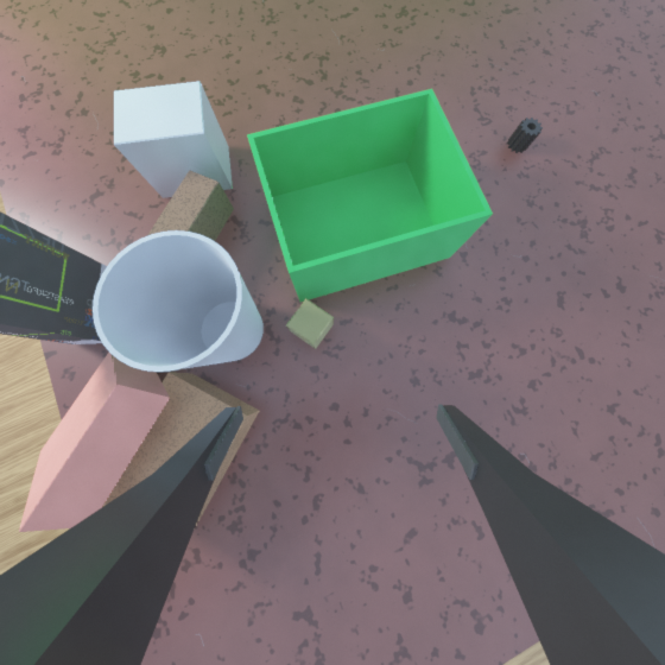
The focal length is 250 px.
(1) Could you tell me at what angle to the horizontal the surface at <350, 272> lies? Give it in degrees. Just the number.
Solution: 90
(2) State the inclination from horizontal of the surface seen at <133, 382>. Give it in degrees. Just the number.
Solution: 89
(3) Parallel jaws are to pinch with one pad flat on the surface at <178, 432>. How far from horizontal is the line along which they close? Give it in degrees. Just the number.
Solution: 90
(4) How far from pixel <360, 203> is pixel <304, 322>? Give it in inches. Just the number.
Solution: 5.8
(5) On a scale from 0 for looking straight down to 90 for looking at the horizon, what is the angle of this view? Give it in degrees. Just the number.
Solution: 11
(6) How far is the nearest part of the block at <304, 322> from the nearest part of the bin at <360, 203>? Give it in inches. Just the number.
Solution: 0.3
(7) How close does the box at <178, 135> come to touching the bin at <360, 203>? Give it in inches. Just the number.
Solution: 1.5
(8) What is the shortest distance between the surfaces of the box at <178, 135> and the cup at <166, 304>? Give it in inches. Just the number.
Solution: 4.5
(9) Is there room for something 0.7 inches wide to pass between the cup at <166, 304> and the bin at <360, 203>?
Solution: Yes.
